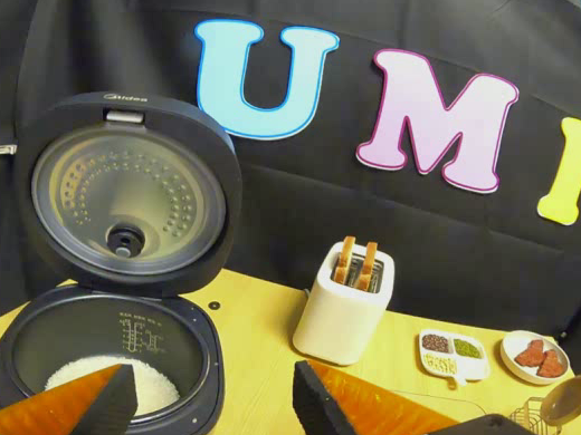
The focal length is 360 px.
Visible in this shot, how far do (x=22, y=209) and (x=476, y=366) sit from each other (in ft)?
2.65

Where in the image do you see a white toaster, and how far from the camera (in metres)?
(341, 317), 0.544 metres

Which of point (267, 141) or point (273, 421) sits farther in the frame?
point (267, 141)

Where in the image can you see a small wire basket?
(534,413)

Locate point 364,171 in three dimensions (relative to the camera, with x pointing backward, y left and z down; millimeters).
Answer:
(-818, -176, -120)

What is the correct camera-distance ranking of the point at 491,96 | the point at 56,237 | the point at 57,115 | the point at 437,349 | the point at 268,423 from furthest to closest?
the point at 491,96
the point at 437,349
the point at 268,423
the point at 56,237
the point at 57,115

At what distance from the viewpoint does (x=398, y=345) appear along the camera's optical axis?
65.9cm

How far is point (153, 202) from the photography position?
34.9 cm

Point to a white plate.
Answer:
[536,356]

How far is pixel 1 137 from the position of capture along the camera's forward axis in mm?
720

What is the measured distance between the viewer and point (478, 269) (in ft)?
2.82

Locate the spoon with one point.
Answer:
(579, 395)

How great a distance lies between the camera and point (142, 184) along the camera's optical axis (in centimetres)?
33.3

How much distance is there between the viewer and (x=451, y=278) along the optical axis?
34.36 inches

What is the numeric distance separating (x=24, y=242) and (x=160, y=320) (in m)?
0.82

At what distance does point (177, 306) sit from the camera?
1.339ft

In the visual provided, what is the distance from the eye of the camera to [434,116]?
2.507 ft

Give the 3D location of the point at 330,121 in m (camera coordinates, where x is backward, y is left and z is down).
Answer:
(-0.789, -0.097, -0.248)

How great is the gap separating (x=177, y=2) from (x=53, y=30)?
1.247ft

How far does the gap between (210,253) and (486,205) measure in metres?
0.73

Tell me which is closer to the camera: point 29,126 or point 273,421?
point 29,126
